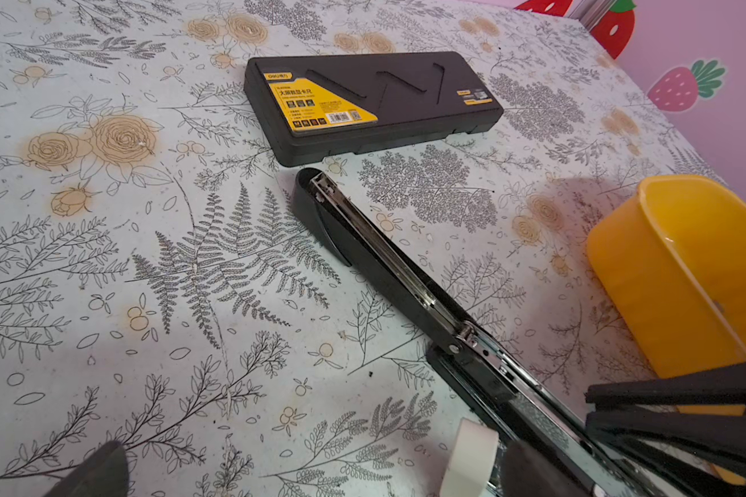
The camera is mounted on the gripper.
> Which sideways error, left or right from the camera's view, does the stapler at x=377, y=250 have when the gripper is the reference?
Right.
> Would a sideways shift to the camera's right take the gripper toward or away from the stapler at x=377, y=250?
Toward.
